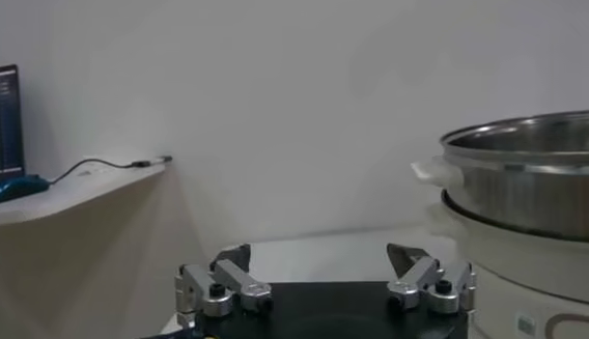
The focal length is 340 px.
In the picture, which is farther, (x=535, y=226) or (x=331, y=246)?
(x=331, y=246)

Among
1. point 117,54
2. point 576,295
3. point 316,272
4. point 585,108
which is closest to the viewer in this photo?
point 576,295

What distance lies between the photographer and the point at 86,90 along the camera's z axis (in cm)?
76.2

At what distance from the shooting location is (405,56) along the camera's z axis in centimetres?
66.9

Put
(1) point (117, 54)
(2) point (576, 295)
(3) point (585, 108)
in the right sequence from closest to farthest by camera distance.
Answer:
(2) point (576, 295) < (3) point (585, 108) < (1) point (117, 54)

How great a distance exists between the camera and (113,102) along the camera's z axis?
2.491 feet

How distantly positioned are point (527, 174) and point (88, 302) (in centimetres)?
98.4

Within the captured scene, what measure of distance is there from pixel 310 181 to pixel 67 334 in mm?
761

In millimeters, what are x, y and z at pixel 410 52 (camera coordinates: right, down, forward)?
(229, -232, 667)

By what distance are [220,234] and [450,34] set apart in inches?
25.31

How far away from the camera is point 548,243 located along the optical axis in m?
0.28

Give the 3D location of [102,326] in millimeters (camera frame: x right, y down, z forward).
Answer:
(-493, 401, 876)

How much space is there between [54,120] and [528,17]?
101.9 centimetres

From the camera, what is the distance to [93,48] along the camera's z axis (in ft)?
2.44

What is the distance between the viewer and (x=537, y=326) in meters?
0.30

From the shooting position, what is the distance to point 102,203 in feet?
2.65

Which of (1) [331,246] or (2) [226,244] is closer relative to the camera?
(1) [331,246]

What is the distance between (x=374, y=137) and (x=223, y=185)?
13.63 inches

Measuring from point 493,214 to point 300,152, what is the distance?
0.46 meters

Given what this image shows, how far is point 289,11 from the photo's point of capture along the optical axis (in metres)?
0.68

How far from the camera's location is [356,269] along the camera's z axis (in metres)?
0.58

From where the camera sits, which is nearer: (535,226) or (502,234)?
(535,226)

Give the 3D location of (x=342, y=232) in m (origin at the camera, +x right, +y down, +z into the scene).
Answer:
(0.106, 0.139, 0.748)
